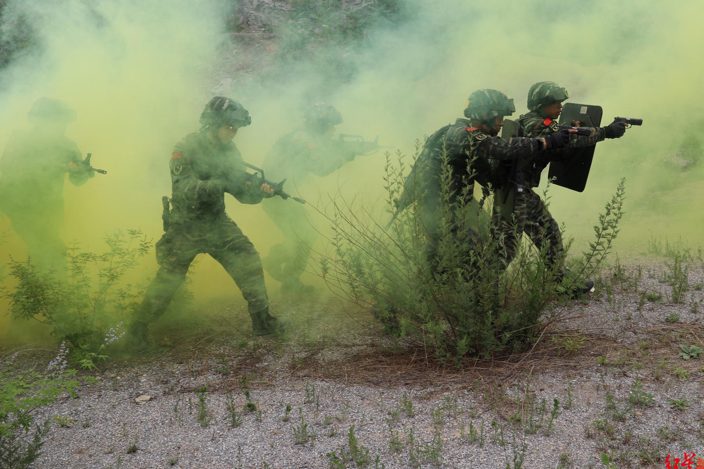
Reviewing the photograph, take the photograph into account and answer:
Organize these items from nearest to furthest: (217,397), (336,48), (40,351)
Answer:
(217,397), (40,351), (336,48)

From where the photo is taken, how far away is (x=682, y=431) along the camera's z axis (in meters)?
2.22

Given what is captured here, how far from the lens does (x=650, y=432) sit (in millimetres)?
2228

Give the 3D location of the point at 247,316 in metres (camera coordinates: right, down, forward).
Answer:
(-0.95, 0.74, 4.55)

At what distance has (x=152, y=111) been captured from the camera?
24.1 feet

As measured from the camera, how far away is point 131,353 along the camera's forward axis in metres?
3.67

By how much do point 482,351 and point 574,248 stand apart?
419 cm

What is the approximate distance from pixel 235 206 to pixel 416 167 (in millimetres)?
3372

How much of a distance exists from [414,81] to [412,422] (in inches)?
314

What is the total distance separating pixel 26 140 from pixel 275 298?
2.82m

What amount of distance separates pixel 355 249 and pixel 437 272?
0.60 m

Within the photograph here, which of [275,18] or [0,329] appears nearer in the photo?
[0,329]

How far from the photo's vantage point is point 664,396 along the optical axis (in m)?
2.50

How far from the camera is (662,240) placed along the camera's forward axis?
6.40 m

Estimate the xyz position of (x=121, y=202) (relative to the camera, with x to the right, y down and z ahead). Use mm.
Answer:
(-2842, -393, 6113)

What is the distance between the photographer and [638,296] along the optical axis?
4.09m

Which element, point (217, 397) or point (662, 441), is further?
point (217, 397)

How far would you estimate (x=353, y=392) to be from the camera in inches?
113

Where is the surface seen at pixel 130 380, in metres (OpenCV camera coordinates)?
(-1.45, 0.95, 3.26)

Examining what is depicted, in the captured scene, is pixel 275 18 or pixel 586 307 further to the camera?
pixel 275 18

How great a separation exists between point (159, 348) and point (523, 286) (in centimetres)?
266

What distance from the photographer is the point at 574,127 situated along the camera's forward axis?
4.00 metres

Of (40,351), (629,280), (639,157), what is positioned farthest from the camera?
(639,157)
